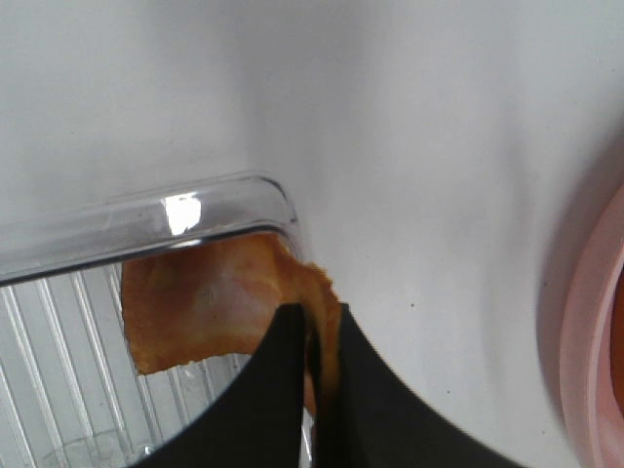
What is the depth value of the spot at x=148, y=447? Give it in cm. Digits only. 17.9
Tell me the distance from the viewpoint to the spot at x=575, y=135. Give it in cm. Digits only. 18.5
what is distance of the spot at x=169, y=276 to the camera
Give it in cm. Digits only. 16.3
